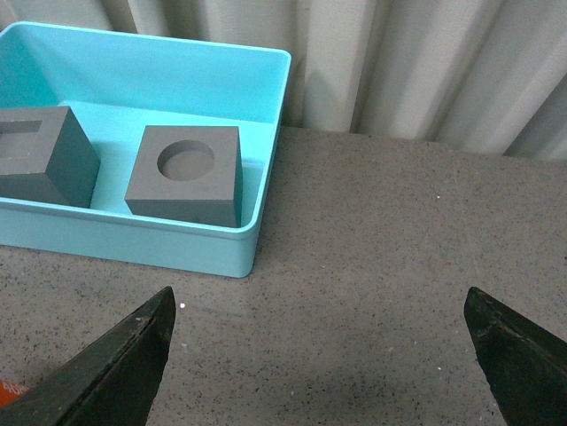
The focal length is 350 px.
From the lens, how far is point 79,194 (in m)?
0.35

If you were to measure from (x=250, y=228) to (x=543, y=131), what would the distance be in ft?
1.47

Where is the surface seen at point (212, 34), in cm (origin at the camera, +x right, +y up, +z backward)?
(-8.2, 20.8, -39.8)

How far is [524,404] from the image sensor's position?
0.08m

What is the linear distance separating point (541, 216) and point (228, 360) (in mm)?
373

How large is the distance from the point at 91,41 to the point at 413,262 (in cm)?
42.7

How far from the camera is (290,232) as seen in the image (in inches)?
14.44

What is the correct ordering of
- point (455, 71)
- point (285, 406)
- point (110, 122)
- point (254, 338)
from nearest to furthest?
point (285, 406), point (254, 338), point (455, 71), point (110, 122)

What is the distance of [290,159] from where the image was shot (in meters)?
0.43

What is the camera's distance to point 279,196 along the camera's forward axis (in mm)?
394

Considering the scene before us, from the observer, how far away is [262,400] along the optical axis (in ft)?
0.91

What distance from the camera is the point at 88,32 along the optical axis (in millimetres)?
388

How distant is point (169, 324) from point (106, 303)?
261 millimetres

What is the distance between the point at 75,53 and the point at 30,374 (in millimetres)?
346

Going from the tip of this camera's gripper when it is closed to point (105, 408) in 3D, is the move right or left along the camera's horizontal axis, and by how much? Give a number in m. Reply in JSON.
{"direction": "left", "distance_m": 0.042}

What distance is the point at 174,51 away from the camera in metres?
0.39

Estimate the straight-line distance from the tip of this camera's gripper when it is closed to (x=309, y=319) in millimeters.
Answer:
227

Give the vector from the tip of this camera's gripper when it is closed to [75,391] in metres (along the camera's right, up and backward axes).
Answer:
(-0.045, -0.008, 0.038)

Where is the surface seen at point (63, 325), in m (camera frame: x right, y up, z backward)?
(-0.193, -0.094, -0.305)

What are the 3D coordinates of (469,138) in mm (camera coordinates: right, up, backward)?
(258, 109, -486)

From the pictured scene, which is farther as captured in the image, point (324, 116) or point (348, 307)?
point (324, 116)

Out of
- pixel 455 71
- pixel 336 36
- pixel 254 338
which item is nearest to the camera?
pixel 254 338

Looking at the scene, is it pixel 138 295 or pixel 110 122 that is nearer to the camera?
pixel 138 295

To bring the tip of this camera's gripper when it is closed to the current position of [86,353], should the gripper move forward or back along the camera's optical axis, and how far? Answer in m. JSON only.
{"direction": "back", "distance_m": 0.029}

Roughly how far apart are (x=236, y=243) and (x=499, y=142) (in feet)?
1.28

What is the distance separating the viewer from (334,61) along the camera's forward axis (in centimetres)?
39.1

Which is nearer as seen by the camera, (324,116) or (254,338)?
(254,338)
